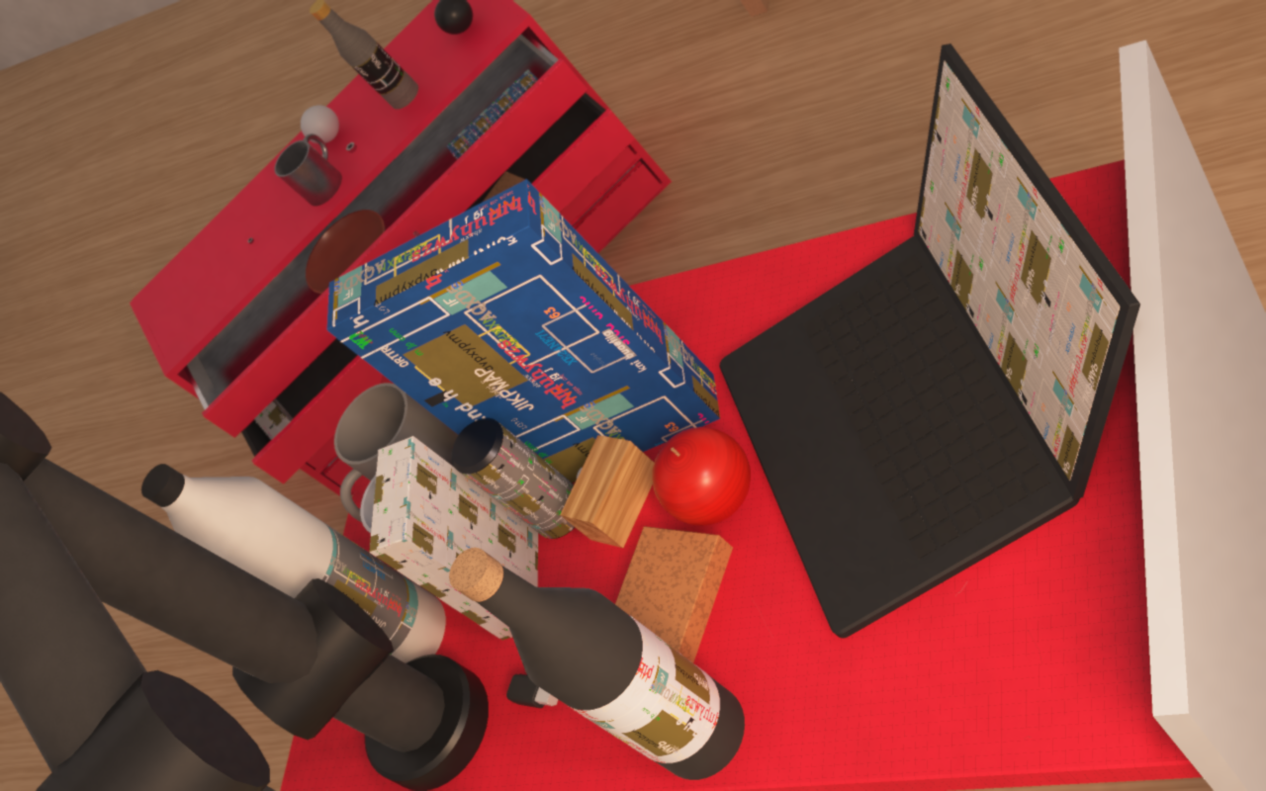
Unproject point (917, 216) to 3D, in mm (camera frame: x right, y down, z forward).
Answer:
(239, -151, 1289)

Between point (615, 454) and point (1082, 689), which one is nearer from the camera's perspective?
point (1082, 689)

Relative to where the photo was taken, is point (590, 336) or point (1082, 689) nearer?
point (1082, 689)

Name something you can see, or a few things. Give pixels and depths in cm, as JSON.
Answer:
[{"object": "laptop", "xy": [940, 375], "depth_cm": 121.4}, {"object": "can", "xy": [513, 476], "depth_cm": 128.6}]

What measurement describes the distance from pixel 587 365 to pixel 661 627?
22.0 centimetres

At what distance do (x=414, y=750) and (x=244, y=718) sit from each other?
5.360 ft

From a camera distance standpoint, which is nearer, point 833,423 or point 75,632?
point 75,632

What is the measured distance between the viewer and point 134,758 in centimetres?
74.7

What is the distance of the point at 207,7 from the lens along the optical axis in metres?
4.378

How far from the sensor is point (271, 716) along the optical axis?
3.835 ft

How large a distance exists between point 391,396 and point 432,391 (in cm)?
18.5

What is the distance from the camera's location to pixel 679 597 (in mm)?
1225

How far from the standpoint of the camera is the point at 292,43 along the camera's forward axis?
399.8cm

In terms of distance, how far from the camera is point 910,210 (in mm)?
2561

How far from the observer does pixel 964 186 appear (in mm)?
1179

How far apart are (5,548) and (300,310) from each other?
183.8 centimetres

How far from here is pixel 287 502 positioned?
1253 millimetres

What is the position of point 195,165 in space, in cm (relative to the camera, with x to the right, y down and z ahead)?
(-112.4, -59.0, 394.5)
